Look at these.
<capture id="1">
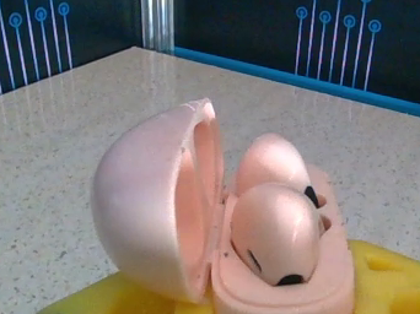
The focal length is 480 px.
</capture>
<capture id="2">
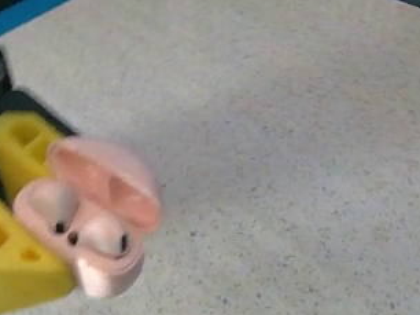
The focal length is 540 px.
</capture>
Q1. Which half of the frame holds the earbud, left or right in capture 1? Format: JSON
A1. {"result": "right"}

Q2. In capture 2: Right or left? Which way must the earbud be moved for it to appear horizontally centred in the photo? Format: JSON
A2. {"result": "right"}

